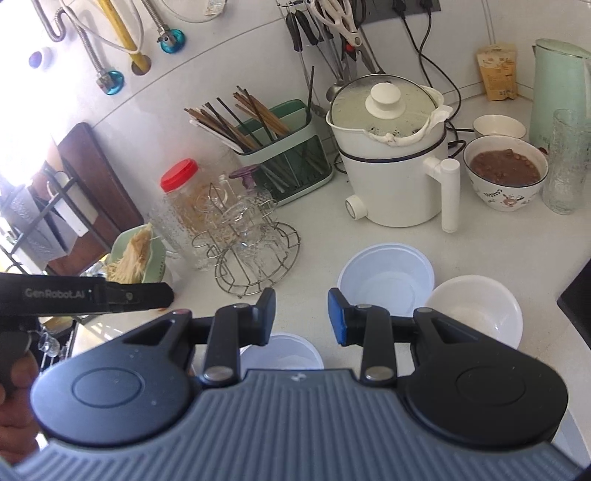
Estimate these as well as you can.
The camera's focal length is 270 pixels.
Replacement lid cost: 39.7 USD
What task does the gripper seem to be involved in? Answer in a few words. Possibly handling or sorting bowls
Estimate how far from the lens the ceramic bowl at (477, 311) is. Close to 0.266 metres.
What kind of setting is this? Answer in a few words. A kitchen countertop
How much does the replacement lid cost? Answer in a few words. 39.7 USD
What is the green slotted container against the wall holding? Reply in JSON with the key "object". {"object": "chopsticks"}
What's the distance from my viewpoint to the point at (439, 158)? Estimated at 0.330 metres.
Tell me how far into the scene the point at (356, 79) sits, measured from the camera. It's about 0.392 metres away.
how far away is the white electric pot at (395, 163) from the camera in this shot Its depth is about 0.326 metres.
